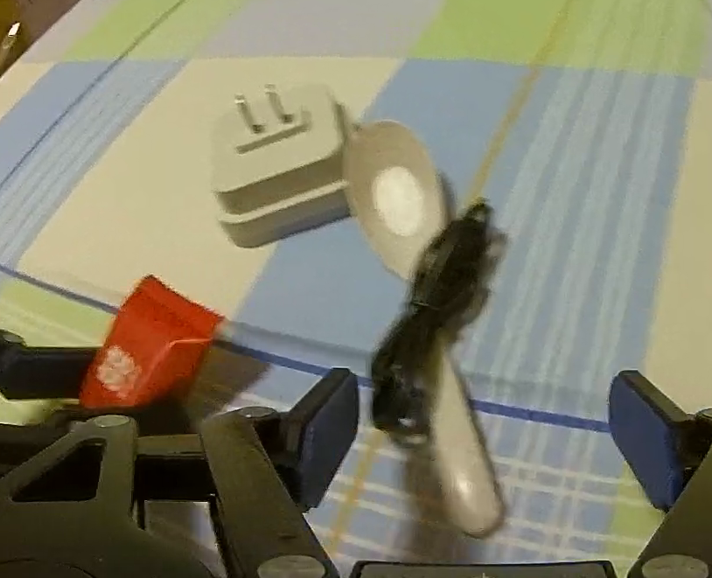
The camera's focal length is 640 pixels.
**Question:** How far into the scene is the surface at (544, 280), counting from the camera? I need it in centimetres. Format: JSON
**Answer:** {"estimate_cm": 21.8}

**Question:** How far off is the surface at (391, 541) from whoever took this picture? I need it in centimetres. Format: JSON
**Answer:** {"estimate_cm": 18.0}

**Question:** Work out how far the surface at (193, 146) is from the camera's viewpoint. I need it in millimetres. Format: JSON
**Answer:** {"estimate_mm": 326}

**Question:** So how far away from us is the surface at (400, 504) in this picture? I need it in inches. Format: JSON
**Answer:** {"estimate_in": 7.3}

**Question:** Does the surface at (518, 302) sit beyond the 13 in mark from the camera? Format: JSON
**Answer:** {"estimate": false}

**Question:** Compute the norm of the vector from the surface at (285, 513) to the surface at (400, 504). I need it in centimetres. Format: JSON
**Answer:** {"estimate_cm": 12.1}

